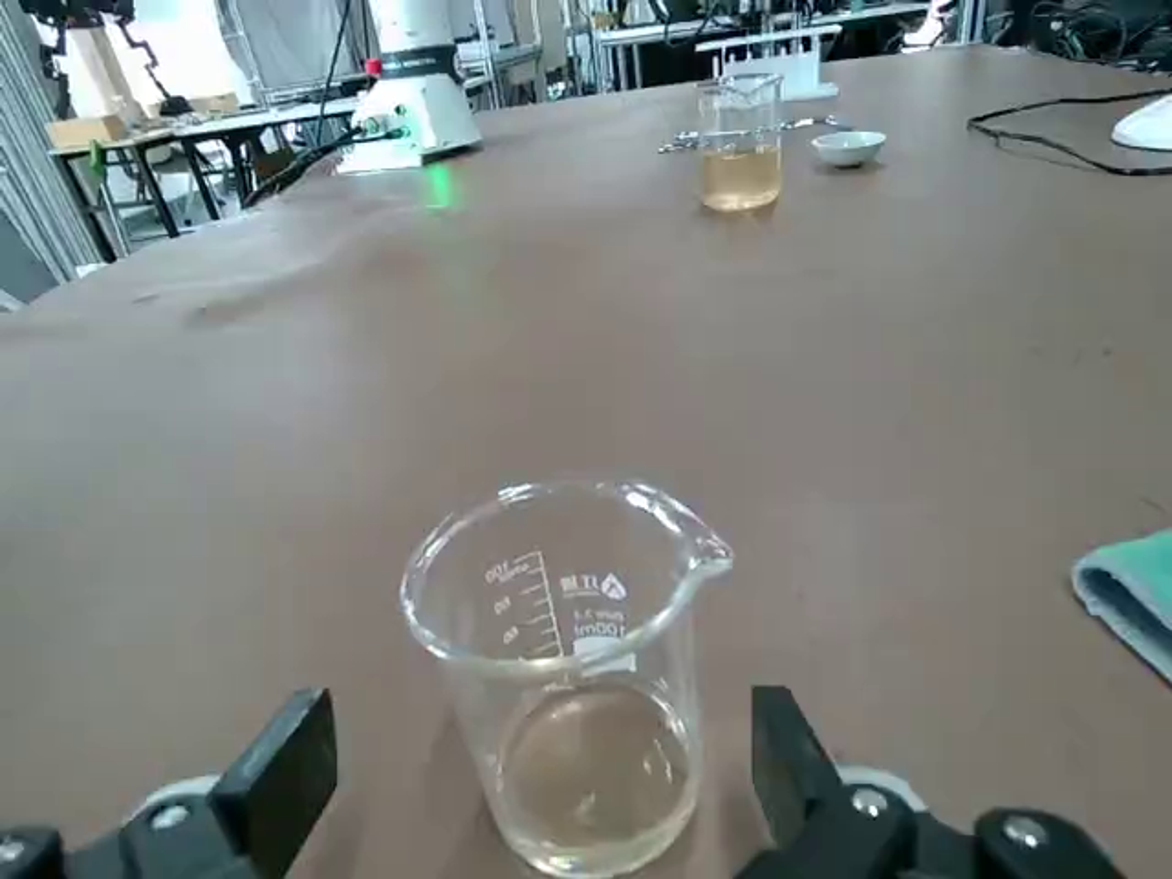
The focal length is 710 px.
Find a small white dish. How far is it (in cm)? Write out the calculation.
Position in the image: (839, 147)
Edge pixels: (815, 150), (878, 150)
Size in pixels = 878 - 815 = 63 px
Real size ≈ 5.7 cm
Depth = focal length * real size / size in pixels = 710 * 5.7 / 63 = 64.2 cm
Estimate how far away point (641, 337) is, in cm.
41.0
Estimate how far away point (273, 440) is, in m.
0.360
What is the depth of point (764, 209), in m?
0.609
